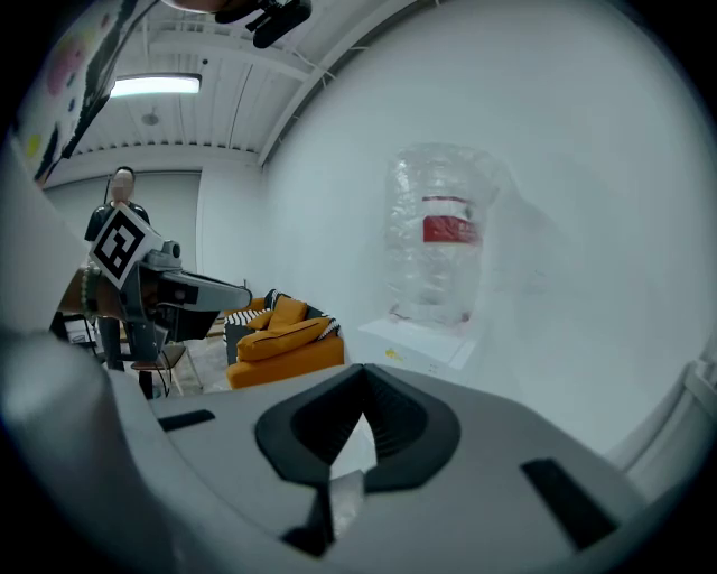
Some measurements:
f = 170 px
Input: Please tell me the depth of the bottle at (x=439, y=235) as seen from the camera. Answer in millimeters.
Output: 332 mm
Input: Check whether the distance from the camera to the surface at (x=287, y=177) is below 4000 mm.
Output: yes
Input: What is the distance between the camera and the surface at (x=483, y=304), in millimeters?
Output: 476 mm
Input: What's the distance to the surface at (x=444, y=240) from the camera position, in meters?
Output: 0.332 m
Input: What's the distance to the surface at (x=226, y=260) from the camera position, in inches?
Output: 84.8 in
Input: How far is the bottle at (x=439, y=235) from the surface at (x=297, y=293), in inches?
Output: 55.2 in
